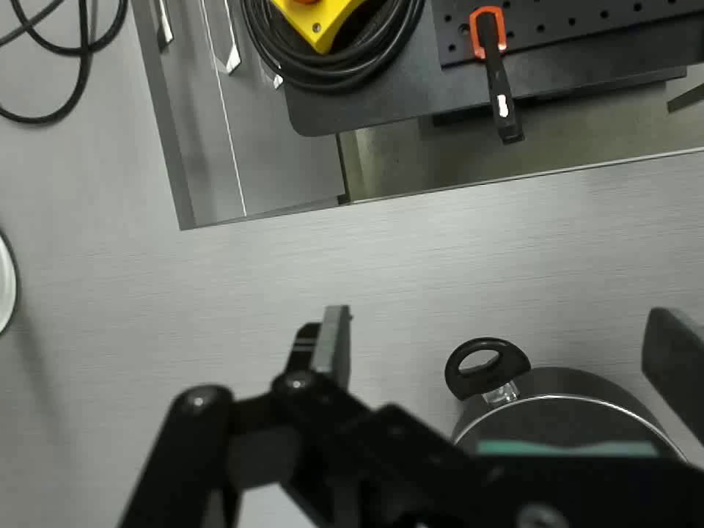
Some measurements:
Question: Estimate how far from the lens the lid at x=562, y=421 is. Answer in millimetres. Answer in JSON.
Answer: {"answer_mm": 490}

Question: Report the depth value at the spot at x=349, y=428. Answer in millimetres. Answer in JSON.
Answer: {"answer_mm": 95}

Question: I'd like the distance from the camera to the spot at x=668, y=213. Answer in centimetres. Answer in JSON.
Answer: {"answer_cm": 53.6}

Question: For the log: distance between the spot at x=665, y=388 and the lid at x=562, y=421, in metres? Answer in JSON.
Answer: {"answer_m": 0.381}

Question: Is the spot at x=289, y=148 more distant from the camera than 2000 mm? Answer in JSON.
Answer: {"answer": false}

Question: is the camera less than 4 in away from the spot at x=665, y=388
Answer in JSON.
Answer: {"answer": false}

